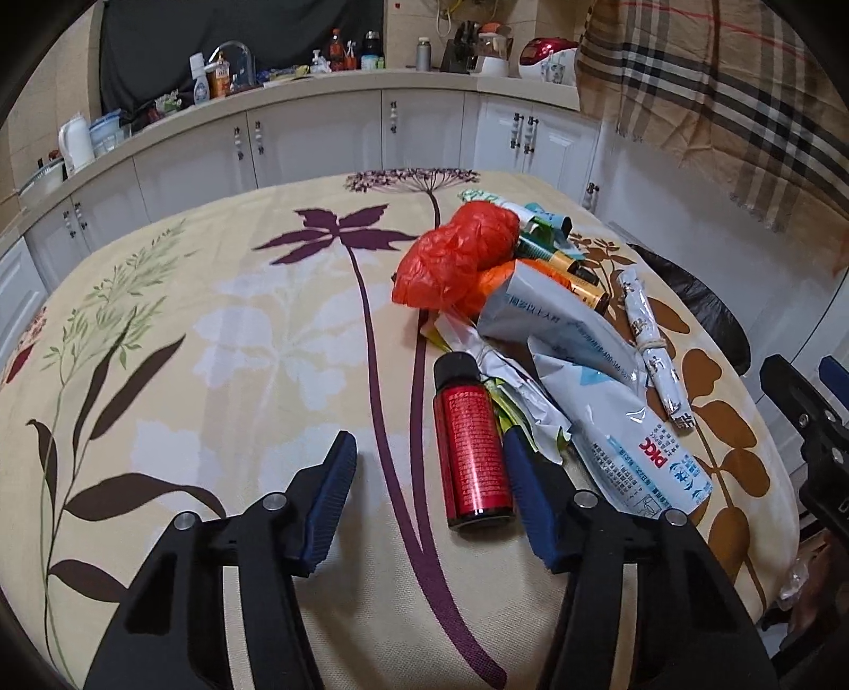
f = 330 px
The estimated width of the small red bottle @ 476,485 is 2.2 cm.
